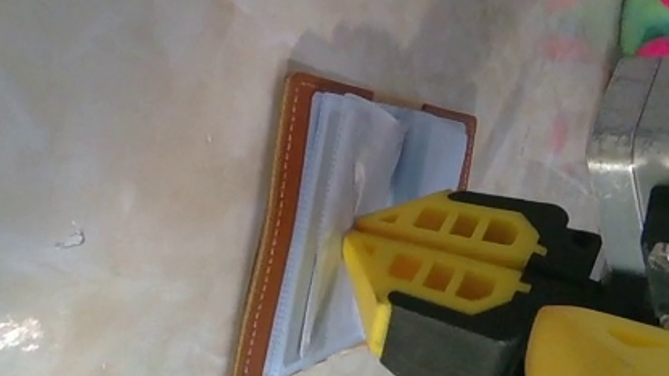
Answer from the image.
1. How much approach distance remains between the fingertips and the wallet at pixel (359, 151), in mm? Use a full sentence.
Ignoring sideways offset, the wallet at pixel (359, 151) is ahead of the fingertips along the approach axis by 123mm.
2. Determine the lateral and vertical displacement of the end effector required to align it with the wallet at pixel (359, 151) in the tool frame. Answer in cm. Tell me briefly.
It's 3.9cm right and 4.0cm down in the gripper's frame.
